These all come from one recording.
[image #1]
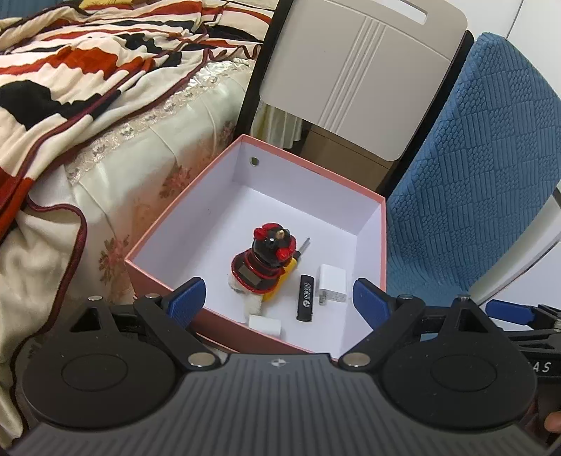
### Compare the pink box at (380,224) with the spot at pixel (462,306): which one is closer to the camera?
The spot at pixel (462,306).

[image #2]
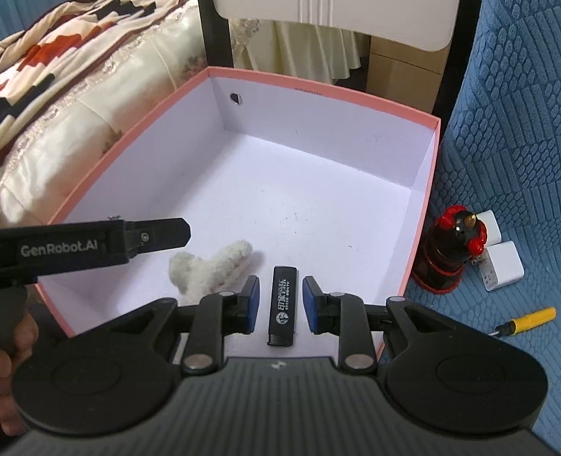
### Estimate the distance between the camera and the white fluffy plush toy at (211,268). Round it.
Around 0.26 metres.

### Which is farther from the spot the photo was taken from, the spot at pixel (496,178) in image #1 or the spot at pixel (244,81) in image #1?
The spot at pixel (244,81) in image #1.

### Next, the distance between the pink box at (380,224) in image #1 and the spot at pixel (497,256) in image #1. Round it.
Around 0.35 metres.

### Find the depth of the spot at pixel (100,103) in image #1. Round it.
Around 0.28 metres.

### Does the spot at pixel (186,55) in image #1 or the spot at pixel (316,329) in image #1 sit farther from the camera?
The spot at pixel (186,55) in image #1.

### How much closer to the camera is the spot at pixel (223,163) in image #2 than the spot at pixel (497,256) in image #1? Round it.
0.10 metres.

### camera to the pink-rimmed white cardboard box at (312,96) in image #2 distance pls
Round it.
Around 0.29 metres.

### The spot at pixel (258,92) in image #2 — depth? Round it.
Around 0.33 metres.

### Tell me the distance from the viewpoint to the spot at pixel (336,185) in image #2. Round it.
Around 0.34 metres.

